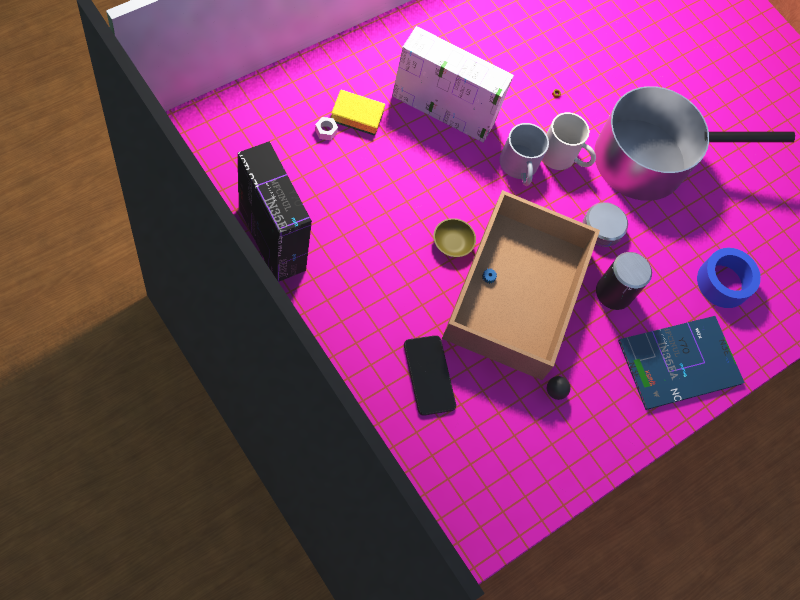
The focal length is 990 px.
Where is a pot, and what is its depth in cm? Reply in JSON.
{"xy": [659, 142], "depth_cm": 207.1}
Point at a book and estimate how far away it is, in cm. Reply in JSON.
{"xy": [680, 362], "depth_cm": 187.0}
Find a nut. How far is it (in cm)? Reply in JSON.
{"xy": [327, 123], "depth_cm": 197.2}
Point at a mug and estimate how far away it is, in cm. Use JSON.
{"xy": [570, 134], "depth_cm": 201.5}
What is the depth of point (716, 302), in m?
1.93
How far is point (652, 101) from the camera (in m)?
2.03
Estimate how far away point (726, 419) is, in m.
2.73
